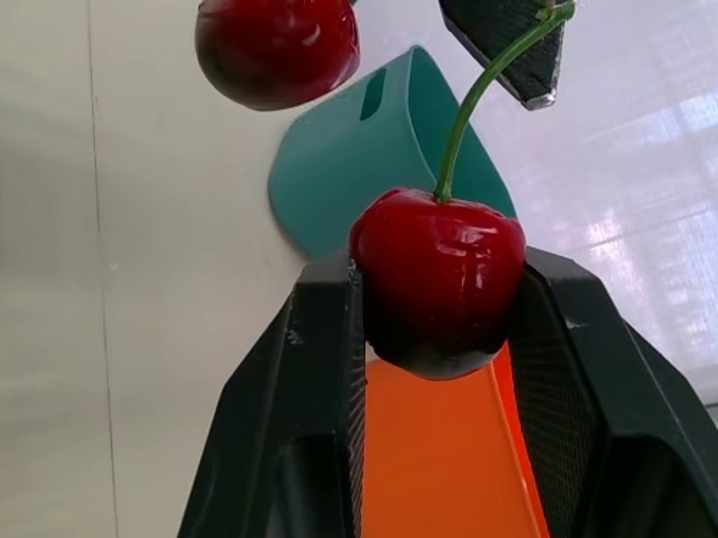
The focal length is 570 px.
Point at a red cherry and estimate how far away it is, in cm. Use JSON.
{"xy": [275, 36], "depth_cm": 9.6}
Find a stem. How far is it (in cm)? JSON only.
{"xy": [560, 13], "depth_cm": 8.4}
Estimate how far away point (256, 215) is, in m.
0.460
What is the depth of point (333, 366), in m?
0.064
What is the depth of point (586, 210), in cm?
75.6
